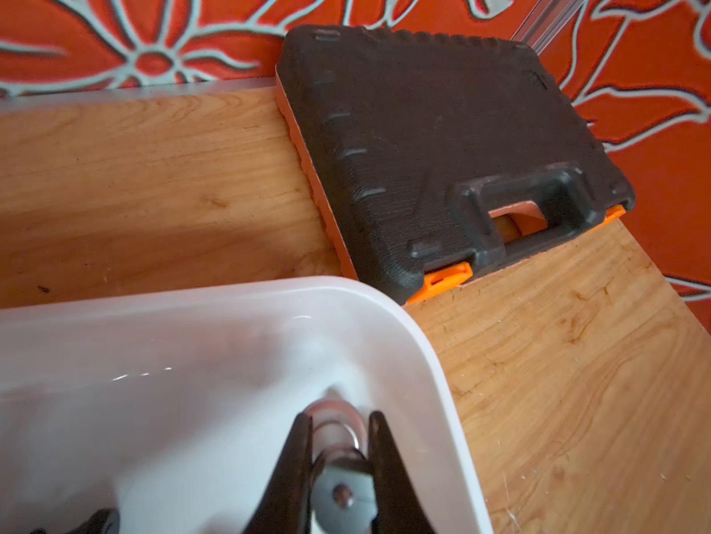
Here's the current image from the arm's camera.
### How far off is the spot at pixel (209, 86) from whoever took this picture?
0.239 m

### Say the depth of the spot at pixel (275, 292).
0.115 m

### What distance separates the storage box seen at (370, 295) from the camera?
0.128 m

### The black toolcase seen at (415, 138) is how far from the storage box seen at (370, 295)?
0.113 m

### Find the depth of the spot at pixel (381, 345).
0.141 m

